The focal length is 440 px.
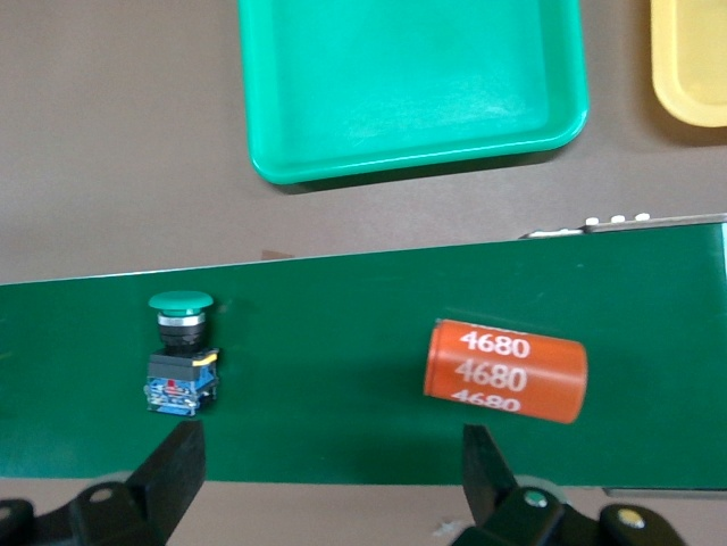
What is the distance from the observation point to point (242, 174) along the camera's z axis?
37.7 cm

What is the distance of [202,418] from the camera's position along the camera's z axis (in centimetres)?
30.5

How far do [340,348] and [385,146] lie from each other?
0.549ft

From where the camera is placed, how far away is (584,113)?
11.93 inches

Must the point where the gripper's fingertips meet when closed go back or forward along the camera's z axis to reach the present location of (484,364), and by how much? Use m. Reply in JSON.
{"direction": "forward", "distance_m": 0.051}

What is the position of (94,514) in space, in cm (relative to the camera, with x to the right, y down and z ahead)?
(-6.1, 5.4, 9.8)

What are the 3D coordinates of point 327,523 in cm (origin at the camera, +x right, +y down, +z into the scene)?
(-3.2, 20.6, 36.1)

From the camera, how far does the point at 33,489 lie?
41.5 centimetres

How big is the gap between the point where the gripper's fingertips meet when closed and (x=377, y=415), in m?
0.123

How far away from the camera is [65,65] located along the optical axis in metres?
0.414

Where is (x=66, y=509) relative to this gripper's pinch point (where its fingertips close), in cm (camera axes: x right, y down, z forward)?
(-6.0, -0.5, -6.1)

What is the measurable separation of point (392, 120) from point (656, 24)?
0.187 m

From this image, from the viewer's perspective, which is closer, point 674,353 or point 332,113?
point 674,353

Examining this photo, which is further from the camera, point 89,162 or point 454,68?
point 89,162

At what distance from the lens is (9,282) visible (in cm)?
42.4

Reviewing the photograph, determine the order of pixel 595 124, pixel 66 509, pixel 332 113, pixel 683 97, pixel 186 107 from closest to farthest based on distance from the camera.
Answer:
pixel 66 509
pixel 683 97
pixel 595 124
pixel 332 113
pixel 186 107

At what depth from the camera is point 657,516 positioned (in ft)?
0.311

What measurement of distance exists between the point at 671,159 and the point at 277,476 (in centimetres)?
35.4

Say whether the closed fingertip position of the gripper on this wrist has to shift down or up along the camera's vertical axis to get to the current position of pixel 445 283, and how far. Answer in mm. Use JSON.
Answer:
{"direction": "up", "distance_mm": 54}

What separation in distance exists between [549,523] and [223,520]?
1.191 feet

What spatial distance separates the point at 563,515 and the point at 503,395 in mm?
119

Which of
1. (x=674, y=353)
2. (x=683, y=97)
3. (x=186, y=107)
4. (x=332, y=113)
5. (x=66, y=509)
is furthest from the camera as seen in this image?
(x=186, y=107)

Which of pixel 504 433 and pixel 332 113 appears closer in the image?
pixel 504 433

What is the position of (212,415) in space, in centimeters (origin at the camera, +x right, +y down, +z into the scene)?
(-10.6, 9.8, 30.3)

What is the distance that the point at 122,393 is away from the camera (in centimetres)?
31.7

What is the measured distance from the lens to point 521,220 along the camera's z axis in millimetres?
333

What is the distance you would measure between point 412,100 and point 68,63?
0.332 metres
